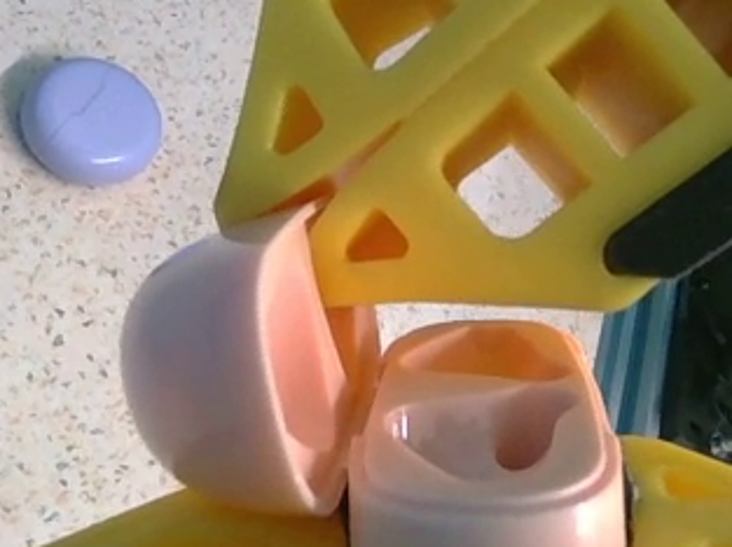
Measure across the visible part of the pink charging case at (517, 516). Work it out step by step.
Real size ~ 1.9 cm
Edge pixels: (349, 516), (625, 516)
Size in the image = 625 - 349 = 276 px
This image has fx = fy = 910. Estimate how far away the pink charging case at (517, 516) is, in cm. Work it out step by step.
Distance from the camera = focal length * real size / size in the image = 910 * 1.9 / 276 = 6.3 cm
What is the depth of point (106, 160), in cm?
32.3
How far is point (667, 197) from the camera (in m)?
0.07
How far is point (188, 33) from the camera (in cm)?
39.6
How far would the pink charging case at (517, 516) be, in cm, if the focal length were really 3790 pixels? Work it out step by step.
Distance from the camera = focal length * real size / size in the image = 3790 * 1.9 / 276 = 26.1 cm
